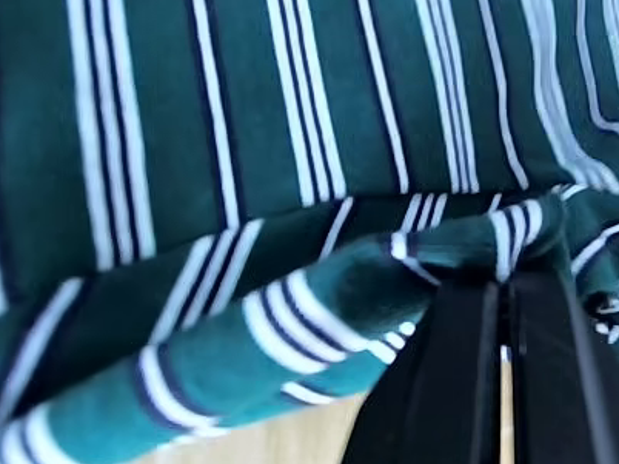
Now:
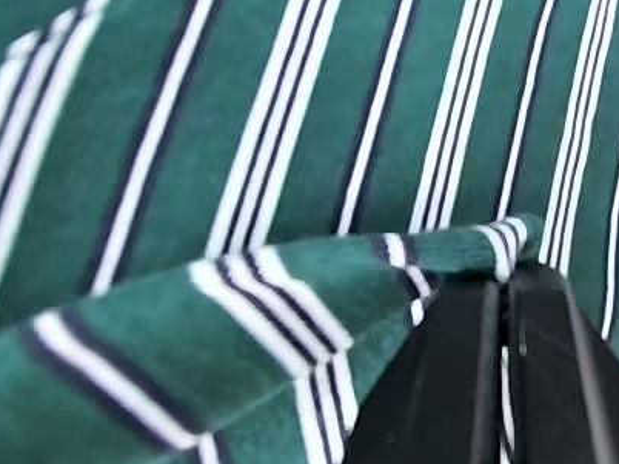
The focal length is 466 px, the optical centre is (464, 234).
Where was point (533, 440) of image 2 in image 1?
on the gripper
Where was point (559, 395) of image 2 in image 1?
on the gripper
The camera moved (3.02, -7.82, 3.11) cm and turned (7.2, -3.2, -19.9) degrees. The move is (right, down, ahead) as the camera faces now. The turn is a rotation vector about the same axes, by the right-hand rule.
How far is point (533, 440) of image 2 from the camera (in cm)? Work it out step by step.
In image 1: it moves with the camera, so can't triangulate
Estimated depth ≈ 5.8 cm
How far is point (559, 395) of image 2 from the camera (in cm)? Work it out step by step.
In image 1: it moves with the camera, so can't triangulate
Estimated depth ≈ 6.2 cm
